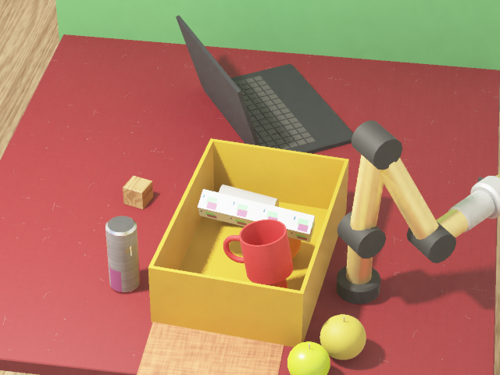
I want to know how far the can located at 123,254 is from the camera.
~2.37 m
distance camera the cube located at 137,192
~2.59 m
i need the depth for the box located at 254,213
~2.40 m
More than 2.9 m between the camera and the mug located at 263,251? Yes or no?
no
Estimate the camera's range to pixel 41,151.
~2.76 m
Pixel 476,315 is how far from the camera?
~2.38 m
